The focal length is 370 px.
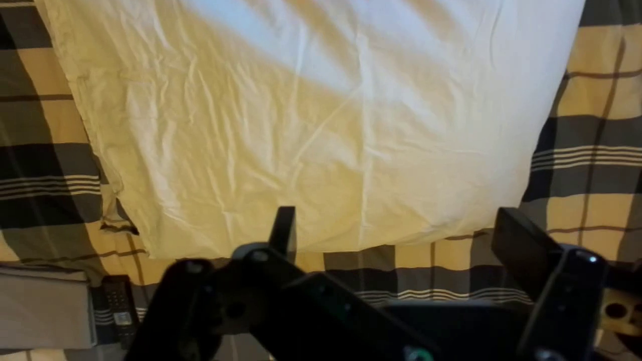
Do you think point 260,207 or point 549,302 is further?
point 260,207

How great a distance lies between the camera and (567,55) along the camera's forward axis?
0.42m

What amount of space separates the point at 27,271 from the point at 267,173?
2.165 ft

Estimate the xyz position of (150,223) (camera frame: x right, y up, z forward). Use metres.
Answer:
(-0.233, -0.057, 0.497)

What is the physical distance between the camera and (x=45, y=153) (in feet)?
2.17

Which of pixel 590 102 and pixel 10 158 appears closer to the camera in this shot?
pixel 590 102

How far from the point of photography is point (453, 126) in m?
0.41

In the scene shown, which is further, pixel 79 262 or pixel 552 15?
pixel 79 262

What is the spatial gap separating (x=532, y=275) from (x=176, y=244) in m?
0.47

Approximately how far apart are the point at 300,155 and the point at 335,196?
6.7cm

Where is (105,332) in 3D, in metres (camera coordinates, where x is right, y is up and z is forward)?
(-0.489, -0.337, 0.824)

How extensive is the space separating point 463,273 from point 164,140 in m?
0.64

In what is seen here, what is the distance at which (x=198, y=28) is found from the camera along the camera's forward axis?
1.241 feet

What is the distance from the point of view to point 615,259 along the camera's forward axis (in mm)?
733

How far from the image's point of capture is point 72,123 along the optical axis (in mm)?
644

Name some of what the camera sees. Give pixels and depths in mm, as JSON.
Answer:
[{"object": "white pillow", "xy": [326, 126], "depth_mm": 400}]

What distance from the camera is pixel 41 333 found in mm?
798

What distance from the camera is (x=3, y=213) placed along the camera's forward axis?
2.296ft
